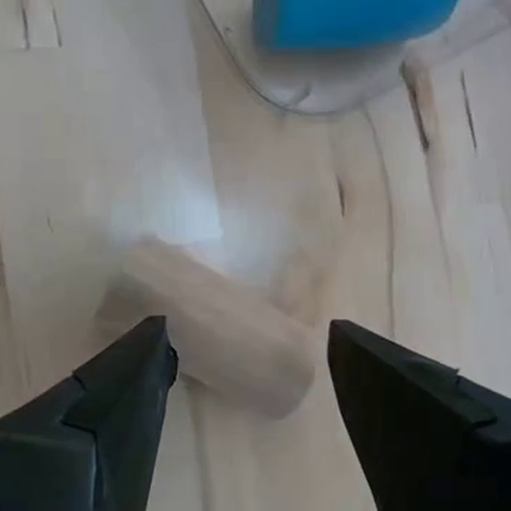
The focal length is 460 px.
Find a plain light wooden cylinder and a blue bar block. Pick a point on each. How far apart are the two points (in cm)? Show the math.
Plain light wooden cylinder: pixel (244, 347), depth ≈ 14.4 cm
Blue bar block: pixel (304, 26), depth ≈ 14.0 cm
Gap in the image plane ≈ 10.0 cm
Depth gap = 14.4 - 14.0 = 0.4 cm
Straight-line distance = √(gap in the image plane² + depth gap²) = √(10.0² + 0.4²) = 10.0 cm
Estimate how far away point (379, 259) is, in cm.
16.5
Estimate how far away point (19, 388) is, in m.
0.143
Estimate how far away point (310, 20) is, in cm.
13.9
